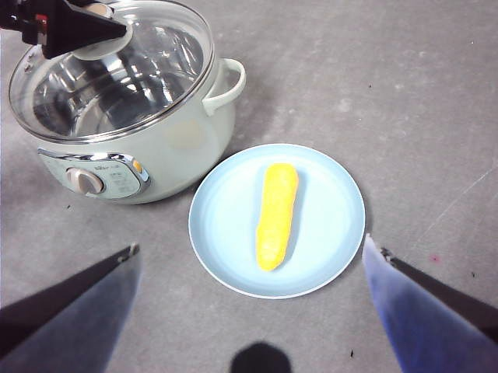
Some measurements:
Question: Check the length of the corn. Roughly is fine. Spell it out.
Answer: Five inches

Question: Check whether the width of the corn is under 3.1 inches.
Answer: Yep

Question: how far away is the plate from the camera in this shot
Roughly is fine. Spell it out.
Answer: Sixteen inches

